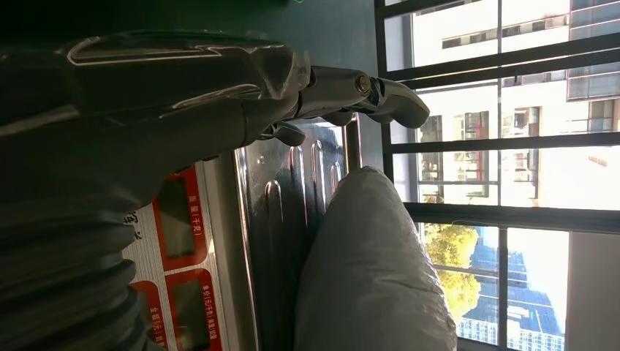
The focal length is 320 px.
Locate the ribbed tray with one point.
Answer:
(292, 197)

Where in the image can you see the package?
(373, 270)

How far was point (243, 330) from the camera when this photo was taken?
22.3cm

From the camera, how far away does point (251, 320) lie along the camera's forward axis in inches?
8.84
